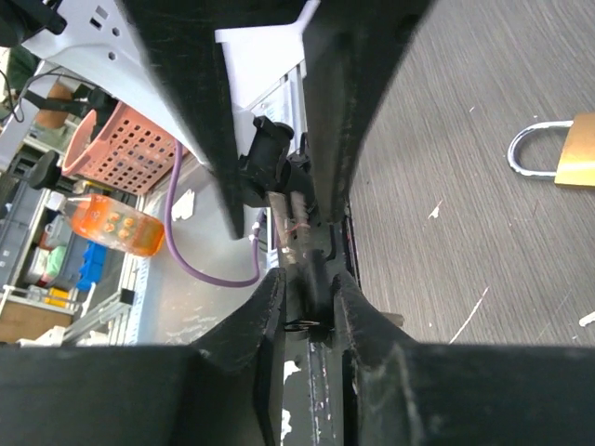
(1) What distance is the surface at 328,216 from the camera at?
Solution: 0.155 m
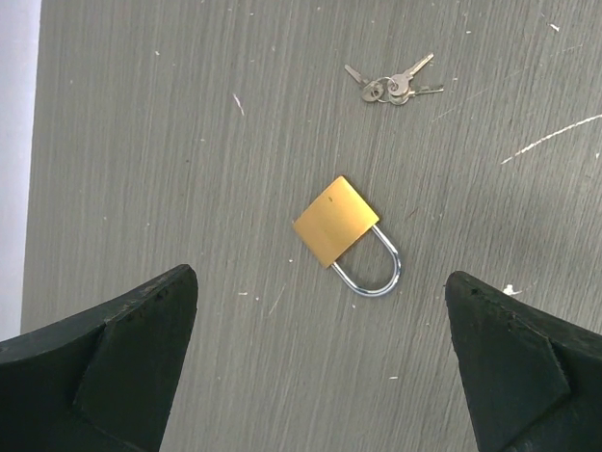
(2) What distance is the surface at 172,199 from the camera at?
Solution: 0.460 m
